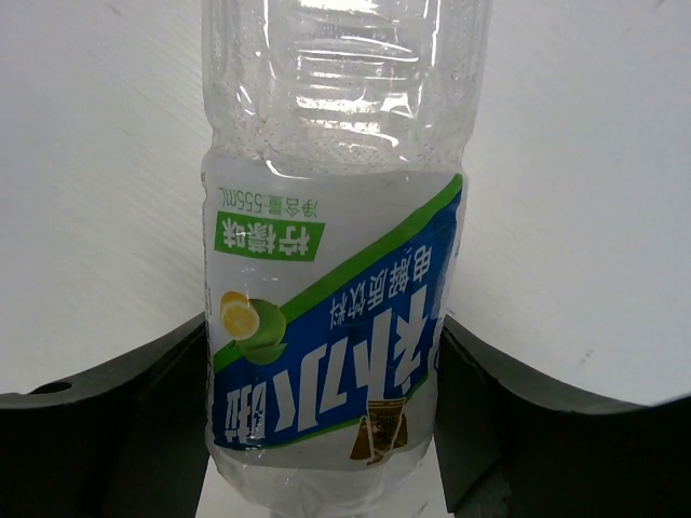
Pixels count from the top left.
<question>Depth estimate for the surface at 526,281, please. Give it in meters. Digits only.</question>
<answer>0.20</answer>
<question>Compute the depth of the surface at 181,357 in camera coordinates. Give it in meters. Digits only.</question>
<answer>0.10</answer>
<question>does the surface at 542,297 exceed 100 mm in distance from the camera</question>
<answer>yes</answer>
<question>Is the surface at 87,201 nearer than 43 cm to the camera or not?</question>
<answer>yes</answer>
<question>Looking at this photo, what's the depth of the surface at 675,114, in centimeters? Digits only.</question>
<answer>19</answer>
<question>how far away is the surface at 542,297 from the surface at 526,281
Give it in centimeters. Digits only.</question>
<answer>1</answer>
